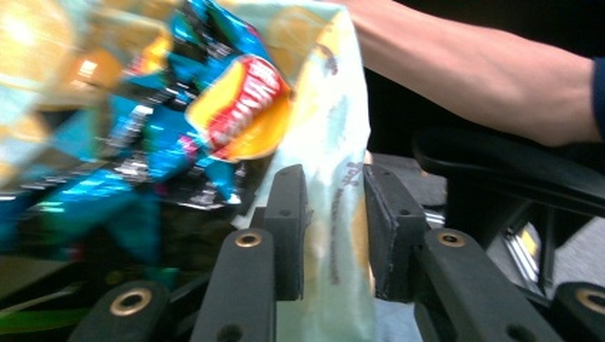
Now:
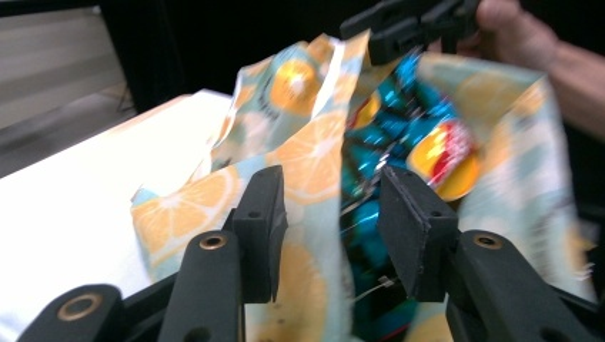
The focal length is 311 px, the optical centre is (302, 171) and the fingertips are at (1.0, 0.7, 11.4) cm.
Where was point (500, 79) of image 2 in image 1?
[300, 8]
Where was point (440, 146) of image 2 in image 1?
[232, 88]
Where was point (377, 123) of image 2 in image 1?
[166, 65]
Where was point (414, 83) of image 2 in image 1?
[209, 14]
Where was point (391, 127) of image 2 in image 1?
[181, 69]
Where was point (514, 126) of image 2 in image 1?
[323, 66]
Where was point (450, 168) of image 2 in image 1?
[240, 117]
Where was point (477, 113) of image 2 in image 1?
[282, 48]
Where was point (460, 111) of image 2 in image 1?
[264, 46]
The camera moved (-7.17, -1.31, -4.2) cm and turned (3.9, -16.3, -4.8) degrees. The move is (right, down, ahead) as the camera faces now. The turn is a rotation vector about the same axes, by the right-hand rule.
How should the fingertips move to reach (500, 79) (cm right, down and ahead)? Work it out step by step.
In image 1: (300, 8)
Lens distortion: small
Corrected for the turn = (300, 8) rotated by (-3.9, 16.3, 4.8) degrees = (403, 32)
Parallax in x = 403 − 500 = -97 px
Pixels from centre = 403 − 302 = 101 px
Depth = (focal length × move right − pixels from centre × move ahead) / parallax = (311 × (-7.17) − 101 × (-4.2)) / (-97) = (-2229.87 − (-424.2)) / (-97) = -1805.67 / (-97) = 18.6 cm
Right of the camera = (x − centre x) × depth / focal length = (500 − 302) × 18.6 / 311 = 11.8 cm
Down from the camera = (y − centre y) × depth / focal length = (79 − 171) × 18.6 / 311 = -5.5 cm
From the fingertips = (right, down, depth) − fingertips = (11.8, -5.5, 18.6) − (1.0, 0.7, 11.4) = (10.8, -6.2, 7.2) cm
Is that point where the fingertips would close? no
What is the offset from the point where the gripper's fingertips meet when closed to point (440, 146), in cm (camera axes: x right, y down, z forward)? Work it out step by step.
In image 1: (232, 88)
Lens distortion: small
Corrected for the turn = (232, 88) rotated by (-3.9, 16.3, 4.8) degrees = (328, 110)
Parallax in x = 328 − 440 = -112 px
Pixels from centre = 328 − 302 = 26 px
Depth = (focal length × move right − pixels from centre × move ahead) / parallax = (311 × (-7.17) − 26 × (-4.2)) / (-112) = (-2229.87 − (-109.2)) / (-112) = -2120.67 / (-112) = 18.9 cm
Right of the camera = (x − centre x) × depth / focal length = (440 − 302) × 18.9 / 311 = 8.4 cm
Down from the camera = (y − centre y) × depth / focal length = (146 − 171) × 18.9 / 311 = -1.5 cm
From the fingertips = (right, down, depth) − fingertips = (8.4, -1.5, 18.9) − (1.0, 0.7, 11.4) = (7.4, -2.2, 7.5) cm
Is that point where the fingertips would close? no
